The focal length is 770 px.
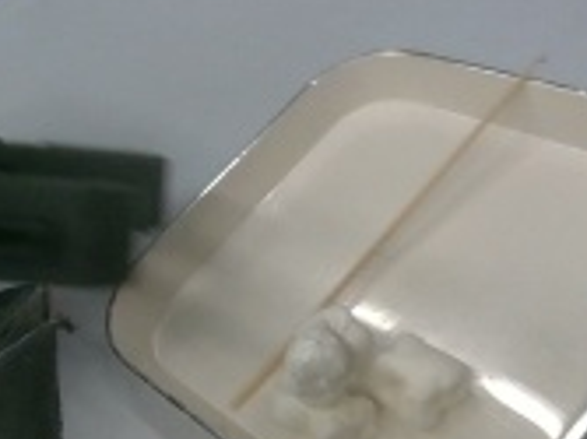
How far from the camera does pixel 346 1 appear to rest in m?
0.357

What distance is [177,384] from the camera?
236 mm

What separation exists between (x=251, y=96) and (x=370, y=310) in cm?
13.5

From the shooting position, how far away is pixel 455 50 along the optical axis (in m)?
0.306

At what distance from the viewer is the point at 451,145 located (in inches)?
10.60

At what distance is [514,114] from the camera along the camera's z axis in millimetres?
261

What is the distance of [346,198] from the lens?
0.270 metres

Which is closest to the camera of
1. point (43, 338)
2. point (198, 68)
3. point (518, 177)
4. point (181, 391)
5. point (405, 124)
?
point (43, 338)

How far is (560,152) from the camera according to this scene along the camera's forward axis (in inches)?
9.85

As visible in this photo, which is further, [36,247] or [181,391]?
[181,391]

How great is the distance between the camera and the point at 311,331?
0.684ft

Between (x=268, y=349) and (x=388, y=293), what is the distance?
41mm

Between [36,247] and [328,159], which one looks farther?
[328,159]

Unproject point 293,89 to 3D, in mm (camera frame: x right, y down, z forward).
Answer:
(0, -54, 326)

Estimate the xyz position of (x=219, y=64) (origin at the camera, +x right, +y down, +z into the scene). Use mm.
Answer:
(-34, -70, 359)

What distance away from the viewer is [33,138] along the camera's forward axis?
372 millimetres

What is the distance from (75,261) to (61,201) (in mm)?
14

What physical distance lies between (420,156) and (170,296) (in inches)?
3.92

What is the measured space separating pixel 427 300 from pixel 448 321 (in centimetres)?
1.1

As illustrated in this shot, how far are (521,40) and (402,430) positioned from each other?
165mm

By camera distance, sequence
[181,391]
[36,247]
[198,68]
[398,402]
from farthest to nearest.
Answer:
[198,68]
[181,391]
[398,402]
[36,247]

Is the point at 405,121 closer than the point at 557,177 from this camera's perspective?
No

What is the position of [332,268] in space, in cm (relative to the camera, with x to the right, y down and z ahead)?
(1.2, 1.6, 25.0)
